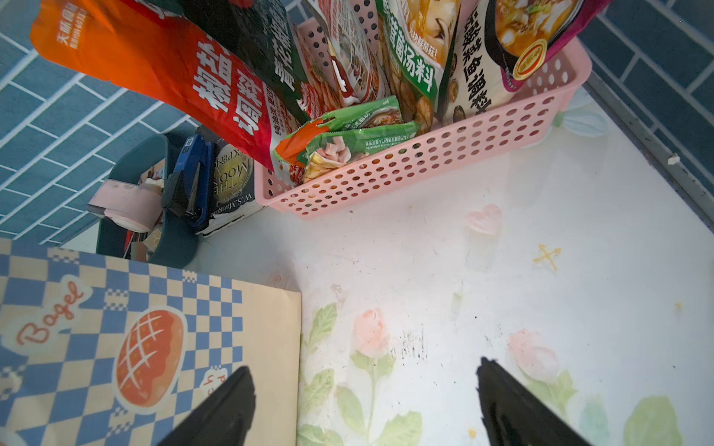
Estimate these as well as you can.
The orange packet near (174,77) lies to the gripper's left.
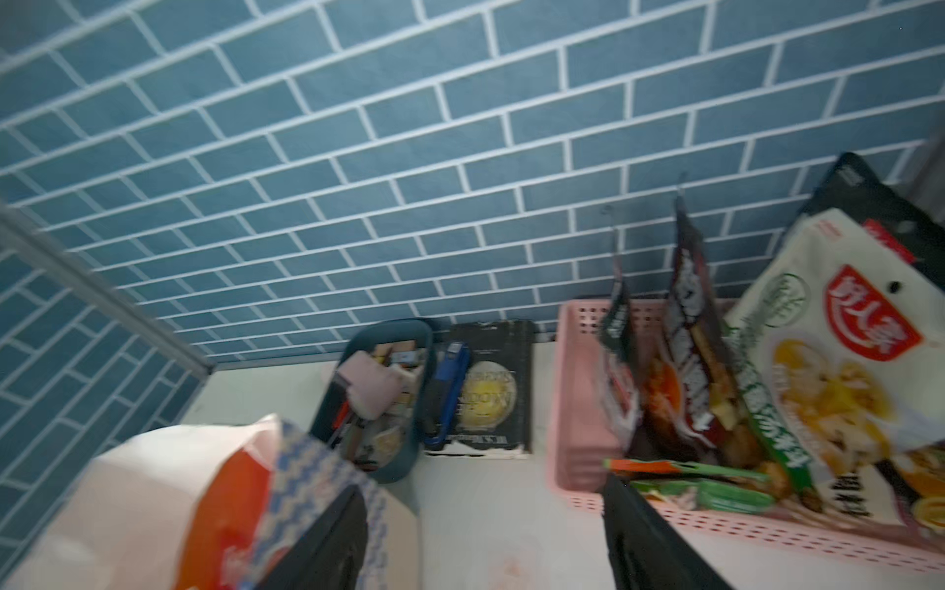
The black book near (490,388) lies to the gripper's right.
